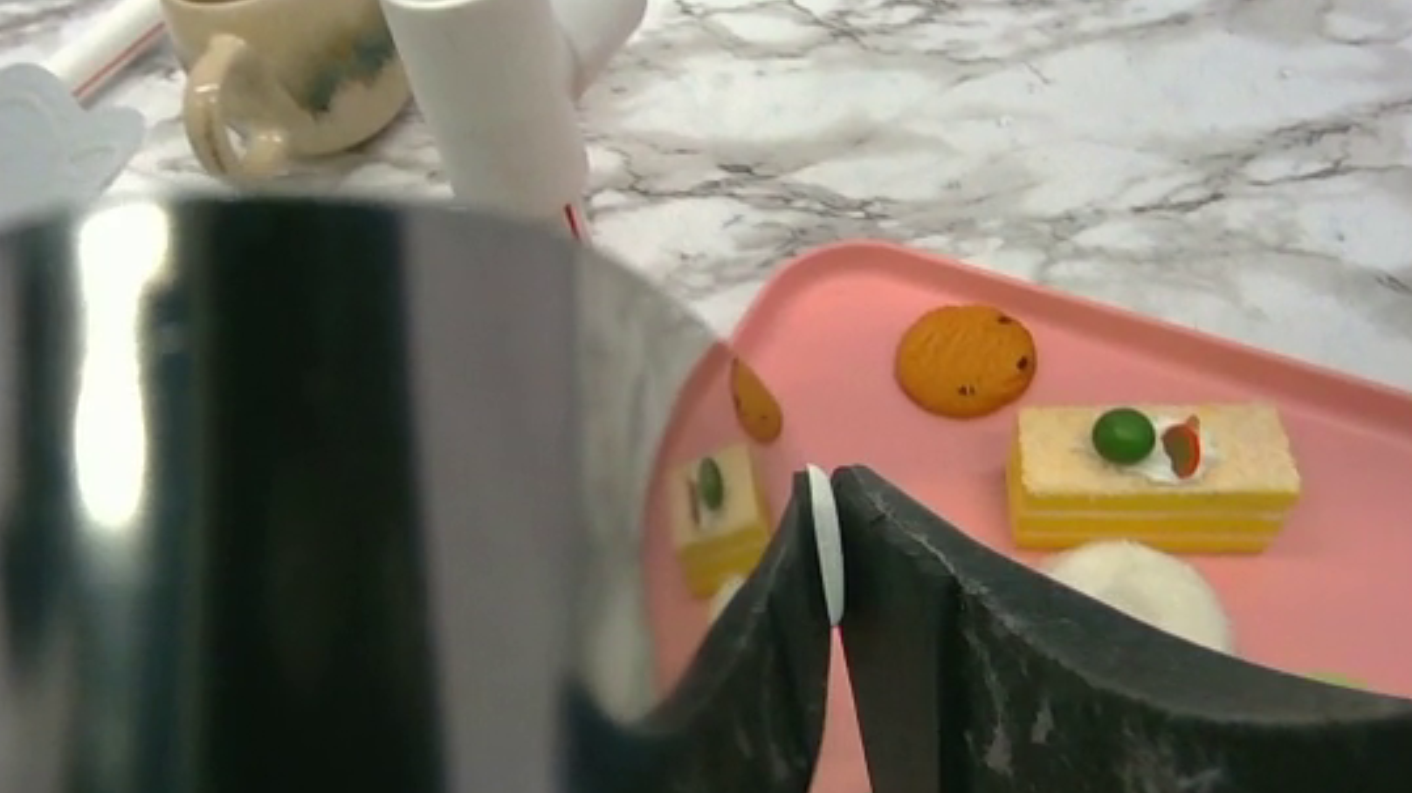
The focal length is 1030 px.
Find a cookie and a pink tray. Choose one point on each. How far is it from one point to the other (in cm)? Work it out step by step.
Cookie: pixel (965, 365), depth ≈ 32.0 cm
Pink tray: pixel (1350, 595), depth ≈ 26.1 cm
Offset in the image plane ≈ 10.0 cm
Depth offset = 32.0 - 26.1 = 5.9 cm
Distance = √(offset in the image plane² + depth offset²) = √(10.0² + 5.9²) = 11.6 cm
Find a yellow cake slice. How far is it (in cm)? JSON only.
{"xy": [1070, 495], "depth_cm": 26.1}
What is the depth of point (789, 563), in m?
0.12
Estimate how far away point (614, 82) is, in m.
0.46
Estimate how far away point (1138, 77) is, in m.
0.40
